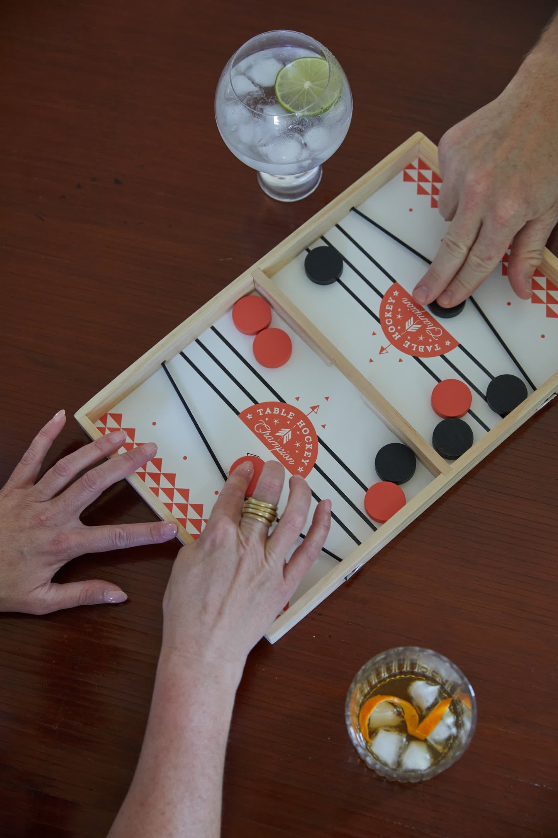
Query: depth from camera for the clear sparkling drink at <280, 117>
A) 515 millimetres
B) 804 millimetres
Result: B)
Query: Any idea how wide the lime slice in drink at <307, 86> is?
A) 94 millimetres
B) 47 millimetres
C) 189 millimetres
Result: B)
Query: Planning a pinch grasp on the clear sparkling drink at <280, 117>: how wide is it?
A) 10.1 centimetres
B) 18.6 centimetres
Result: A)
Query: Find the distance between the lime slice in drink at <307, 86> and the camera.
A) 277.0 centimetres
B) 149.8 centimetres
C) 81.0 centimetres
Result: C)
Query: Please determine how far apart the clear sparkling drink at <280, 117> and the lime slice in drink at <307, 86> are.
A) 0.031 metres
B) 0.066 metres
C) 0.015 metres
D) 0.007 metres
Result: A)
